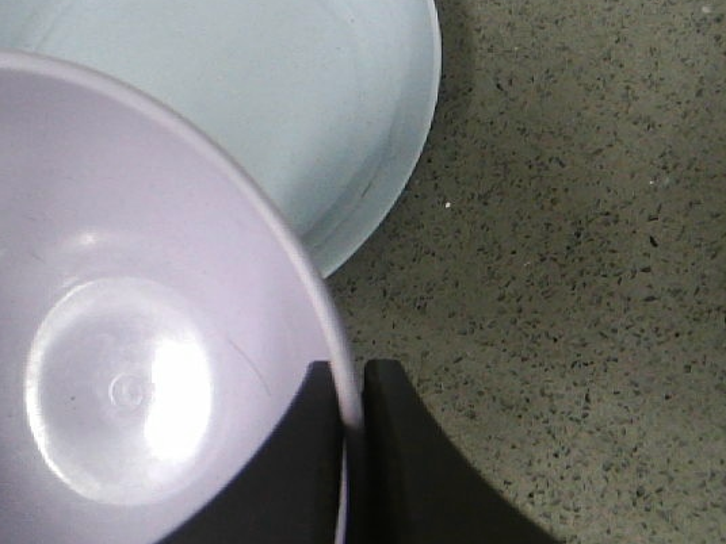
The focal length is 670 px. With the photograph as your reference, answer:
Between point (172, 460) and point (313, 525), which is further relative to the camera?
point (172, 460)

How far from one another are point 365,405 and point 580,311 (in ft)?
0.529

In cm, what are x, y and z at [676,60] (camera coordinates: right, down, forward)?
(12.2, -8.3, 26.2)

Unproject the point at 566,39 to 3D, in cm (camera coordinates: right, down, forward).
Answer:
(8.3, -9.5, 27.4)

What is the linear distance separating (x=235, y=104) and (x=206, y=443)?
171 mm

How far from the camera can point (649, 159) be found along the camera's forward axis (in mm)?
254

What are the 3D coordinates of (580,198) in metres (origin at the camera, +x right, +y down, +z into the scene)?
(0.082, -0.028, 0.256)

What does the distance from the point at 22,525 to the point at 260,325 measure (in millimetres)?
68

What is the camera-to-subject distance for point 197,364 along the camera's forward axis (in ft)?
0.508

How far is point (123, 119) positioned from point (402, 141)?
0.146 m

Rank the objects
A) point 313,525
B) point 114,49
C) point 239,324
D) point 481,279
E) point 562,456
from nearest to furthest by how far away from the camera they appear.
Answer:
point 313,525
point 239,324
point 562,456
point 481,279
point 114,49

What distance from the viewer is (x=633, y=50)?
0.876 feet

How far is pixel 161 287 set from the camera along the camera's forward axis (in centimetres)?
15.4

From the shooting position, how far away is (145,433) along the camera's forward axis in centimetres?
15.6

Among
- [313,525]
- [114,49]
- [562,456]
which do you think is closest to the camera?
[313,525]

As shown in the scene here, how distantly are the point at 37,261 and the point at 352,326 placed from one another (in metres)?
0.130

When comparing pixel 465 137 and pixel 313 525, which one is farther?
pixel 465 137

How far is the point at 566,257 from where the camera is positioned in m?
0.251

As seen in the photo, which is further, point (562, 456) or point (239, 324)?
point (562, 456)

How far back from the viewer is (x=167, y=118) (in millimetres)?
117

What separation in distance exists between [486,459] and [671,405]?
64 millimetres

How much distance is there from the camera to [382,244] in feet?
0.877

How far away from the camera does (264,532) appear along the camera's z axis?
0.226 feet
